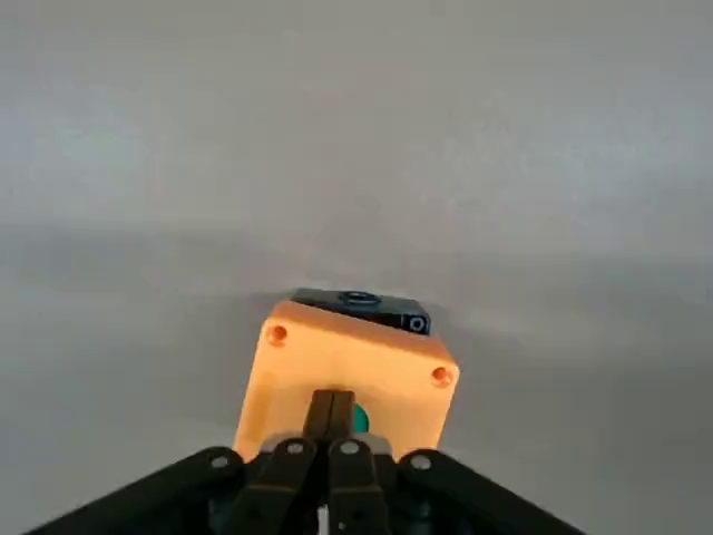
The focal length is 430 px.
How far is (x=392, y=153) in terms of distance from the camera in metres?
0.23

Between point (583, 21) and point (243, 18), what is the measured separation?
17.5 cm

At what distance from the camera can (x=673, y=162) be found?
23.1 cm

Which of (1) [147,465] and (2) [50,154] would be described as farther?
(1) [147,465]

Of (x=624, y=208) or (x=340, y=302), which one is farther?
(x=624, y=208)

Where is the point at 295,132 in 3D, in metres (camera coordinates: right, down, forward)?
(-0.033, -0.075, 0.228)

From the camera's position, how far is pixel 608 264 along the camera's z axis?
0.24m

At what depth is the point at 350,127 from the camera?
22.7cm

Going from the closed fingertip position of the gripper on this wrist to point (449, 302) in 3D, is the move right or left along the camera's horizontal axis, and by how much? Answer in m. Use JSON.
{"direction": "right", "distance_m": 0.059}

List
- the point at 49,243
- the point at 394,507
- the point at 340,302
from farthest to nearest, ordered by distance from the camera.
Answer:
1. the point at 49,243
2. the point at 340,302
3. the point at 394,507

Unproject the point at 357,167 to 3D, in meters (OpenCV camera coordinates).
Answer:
(-0.001, -0.056, 0.230)

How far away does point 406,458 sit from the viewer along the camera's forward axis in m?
0.11

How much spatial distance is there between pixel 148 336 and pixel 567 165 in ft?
0.81

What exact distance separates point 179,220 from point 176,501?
17.2 centimetres

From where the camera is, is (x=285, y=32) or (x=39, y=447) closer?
(x=285, y=32)

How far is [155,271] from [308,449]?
0.17 m

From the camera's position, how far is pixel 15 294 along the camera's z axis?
237 millimetres

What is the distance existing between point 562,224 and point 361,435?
17.3cm

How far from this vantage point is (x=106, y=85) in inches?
8.79

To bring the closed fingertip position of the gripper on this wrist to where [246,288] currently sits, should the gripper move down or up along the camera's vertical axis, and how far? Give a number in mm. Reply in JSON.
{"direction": "up", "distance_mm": 43}

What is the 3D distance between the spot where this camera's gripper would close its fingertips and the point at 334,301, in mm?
69

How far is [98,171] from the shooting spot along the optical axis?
22.9 cm

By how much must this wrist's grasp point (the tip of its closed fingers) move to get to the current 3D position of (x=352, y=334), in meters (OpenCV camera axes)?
(0.006, -0.028, 0.007)

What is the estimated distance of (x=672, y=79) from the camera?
22.6cm

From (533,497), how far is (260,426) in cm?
18.6

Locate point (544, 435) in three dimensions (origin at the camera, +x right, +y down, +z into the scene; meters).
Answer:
(0.109, 0.095, 0.251)

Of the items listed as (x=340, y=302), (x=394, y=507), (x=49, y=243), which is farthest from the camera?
(x=49, y=243)
